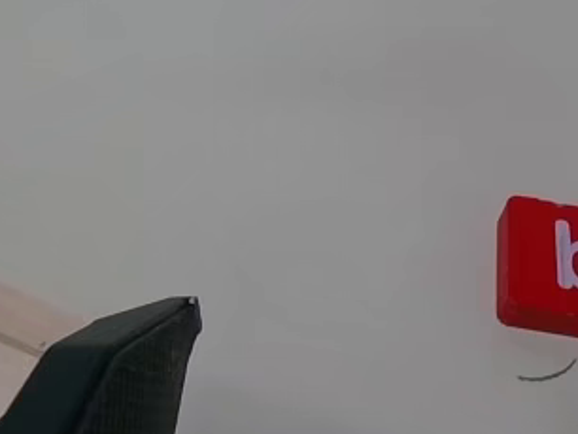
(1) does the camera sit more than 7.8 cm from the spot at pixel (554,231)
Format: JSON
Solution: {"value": true}
